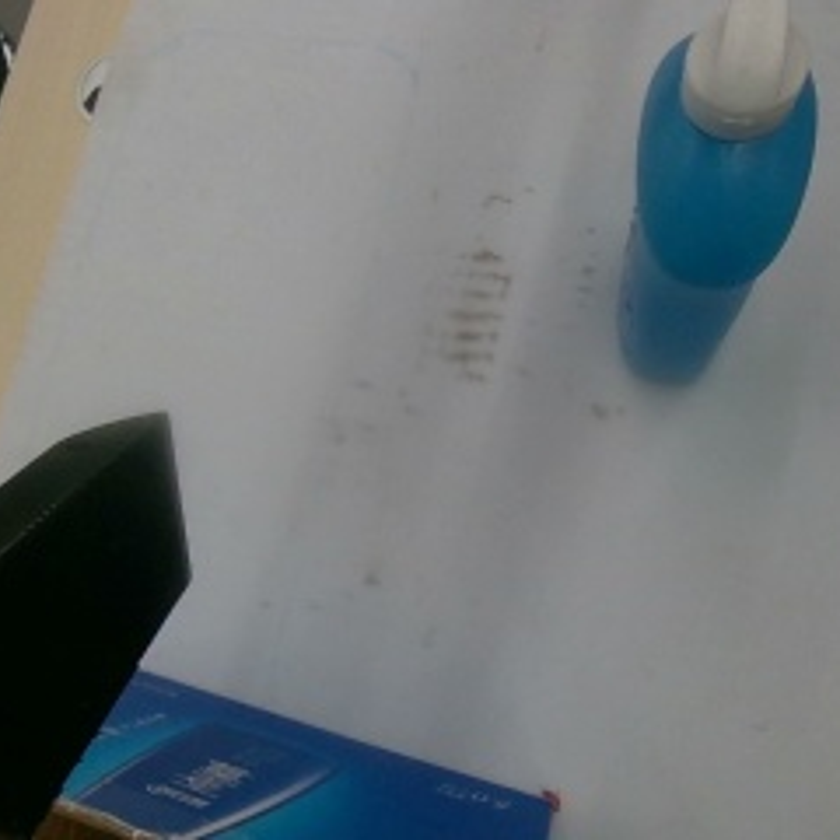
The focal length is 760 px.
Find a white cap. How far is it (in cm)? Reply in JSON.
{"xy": [747, 61], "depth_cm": 20.4}
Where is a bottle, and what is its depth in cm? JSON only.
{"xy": [726, 141], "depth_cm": 22.6}
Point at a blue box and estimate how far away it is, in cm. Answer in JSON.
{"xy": [201, 768], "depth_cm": 28.6}
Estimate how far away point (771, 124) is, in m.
0.22
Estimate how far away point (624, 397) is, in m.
0.38
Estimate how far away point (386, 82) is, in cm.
43.9
